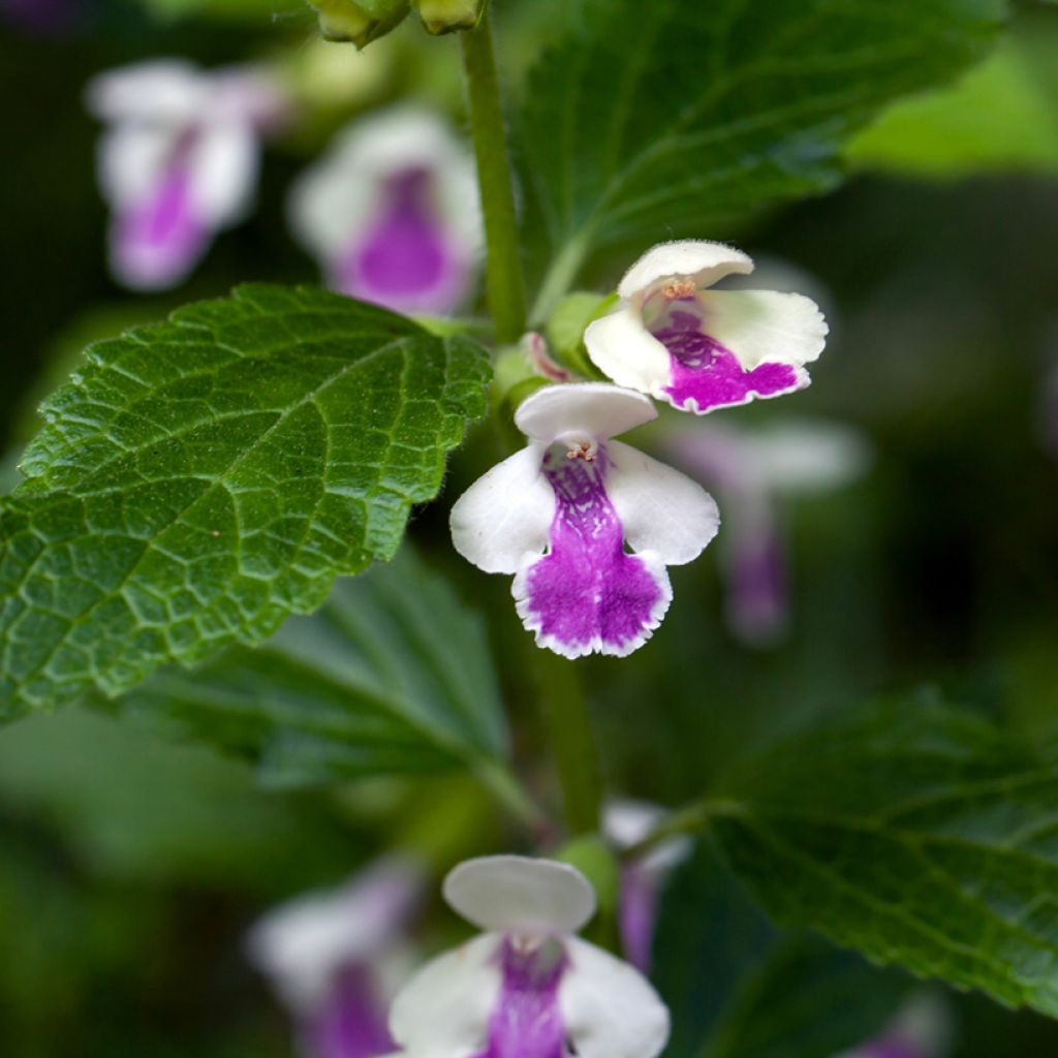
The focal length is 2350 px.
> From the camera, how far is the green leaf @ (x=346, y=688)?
9.6 inches
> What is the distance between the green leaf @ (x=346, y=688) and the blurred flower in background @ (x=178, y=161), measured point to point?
5.9 inches
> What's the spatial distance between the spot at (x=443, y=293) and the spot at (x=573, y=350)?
5.9 inches
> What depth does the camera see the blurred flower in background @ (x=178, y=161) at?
14.6 inches
